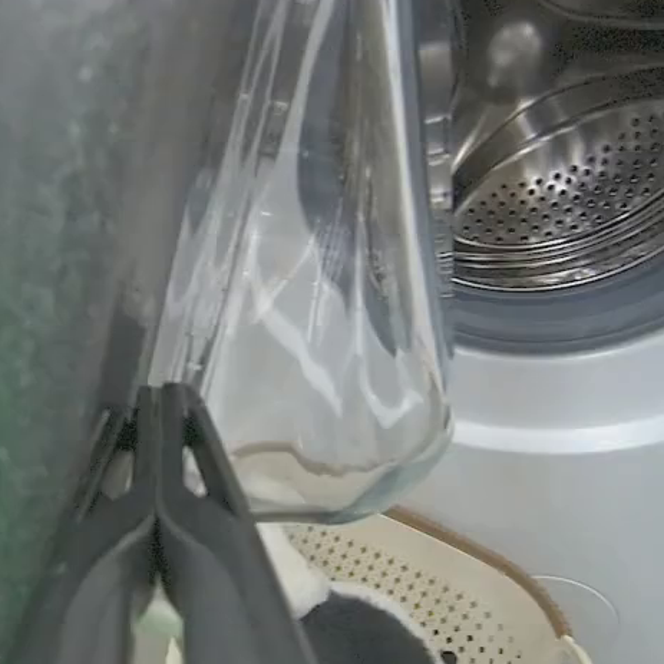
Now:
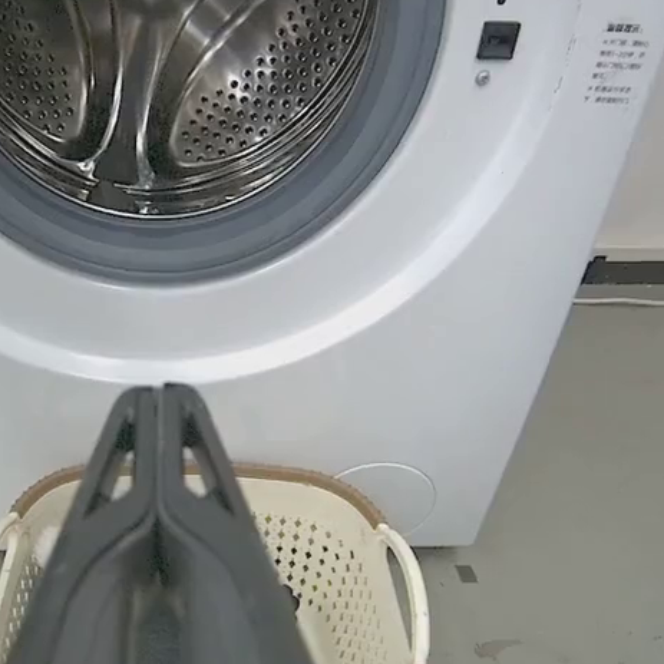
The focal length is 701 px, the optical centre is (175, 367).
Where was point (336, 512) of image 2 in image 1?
[518, 608]
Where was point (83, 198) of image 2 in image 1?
hidden
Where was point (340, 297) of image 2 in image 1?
[607, 412]
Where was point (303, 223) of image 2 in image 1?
[602, 331]
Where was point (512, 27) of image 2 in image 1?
out of view
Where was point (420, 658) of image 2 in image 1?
out of view
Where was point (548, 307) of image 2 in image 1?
out of view
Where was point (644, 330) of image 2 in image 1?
out of view
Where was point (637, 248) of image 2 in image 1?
out of view
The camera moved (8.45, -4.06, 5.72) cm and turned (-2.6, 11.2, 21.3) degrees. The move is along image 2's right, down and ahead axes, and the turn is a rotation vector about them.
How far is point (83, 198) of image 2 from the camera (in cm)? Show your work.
Same point in image 1: hidden, so can't triangulate
Depth ≈ 51.0 cm
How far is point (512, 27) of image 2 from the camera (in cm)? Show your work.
Same point in image 1: out of view, so can't triangulate
Depth ≈ 41.0 cm
